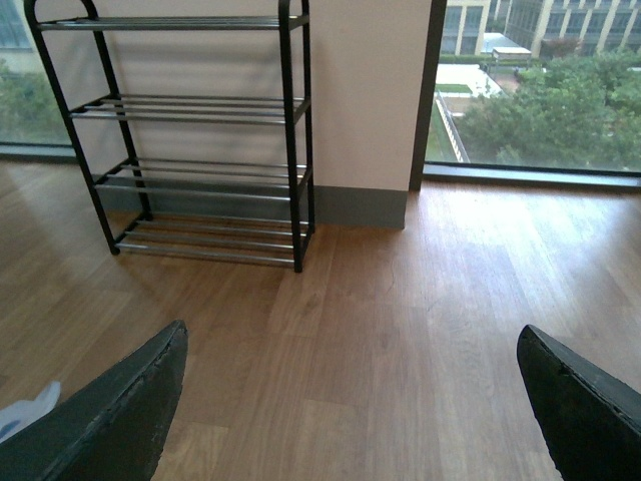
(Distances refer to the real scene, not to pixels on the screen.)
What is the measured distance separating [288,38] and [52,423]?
0.729 metres

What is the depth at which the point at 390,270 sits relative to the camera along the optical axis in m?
1.003

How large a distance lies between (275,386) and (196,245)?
21.38 inches

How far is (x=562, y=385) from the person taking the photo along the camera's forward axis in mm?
82

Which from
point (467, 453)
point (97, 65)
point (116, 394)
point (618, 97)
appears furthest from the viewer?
point (618, 97)

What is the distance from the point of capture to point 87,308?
34.36 inches

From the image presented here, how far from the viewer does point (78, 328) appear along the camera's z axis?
820 mm

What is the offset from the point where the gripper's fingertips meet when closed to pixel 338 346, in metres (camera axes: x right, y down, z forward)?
(0.026, 0.175, 0.679)

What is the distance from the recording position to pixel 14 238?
1121 millimetres

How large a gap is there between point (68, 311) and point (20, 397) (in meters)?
0.221

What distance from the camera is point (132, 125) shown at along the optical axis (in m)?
1.129

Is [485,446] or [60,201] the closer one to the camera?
[485,446]

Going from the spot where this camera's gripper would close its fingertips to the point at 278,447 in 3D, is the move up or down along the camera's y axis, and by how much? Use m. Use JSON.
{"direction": "down", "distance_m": 0.290}

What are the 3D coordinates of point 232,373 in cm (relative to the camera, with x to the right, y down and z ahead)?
(-16.0, 23.3, 72.5)

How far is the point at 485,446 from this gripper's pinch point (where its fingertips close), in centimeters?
63.3

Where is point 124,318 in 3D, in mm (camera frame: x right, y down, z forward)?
(-418, 155, 846)

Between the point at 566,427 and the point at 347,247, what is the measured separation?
40.24 inches

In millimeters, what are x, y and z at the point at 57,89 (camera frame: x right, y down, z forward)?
(-550, -325, 825)

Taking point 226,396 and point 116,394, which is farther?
point 226,396

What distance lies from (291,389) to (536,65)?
126.5cm

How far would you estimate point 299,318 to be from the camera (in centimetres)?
84.9

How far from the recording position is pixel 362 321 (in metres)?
0.839

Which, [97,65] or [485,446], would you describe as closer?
[485,446]

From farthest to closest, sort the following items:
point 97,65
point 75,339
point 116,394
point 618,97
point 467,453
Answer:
point 618,97
point 97,65
point 75,339
point 467,453
point 116,394

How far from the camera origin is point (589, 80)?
1.287 m

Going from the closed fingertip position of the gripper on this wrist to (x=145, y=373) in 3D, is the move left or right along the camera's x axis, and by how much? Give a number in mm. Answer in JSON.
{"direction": "left", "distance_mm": 42}

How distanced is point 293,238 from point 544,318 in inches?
22.86
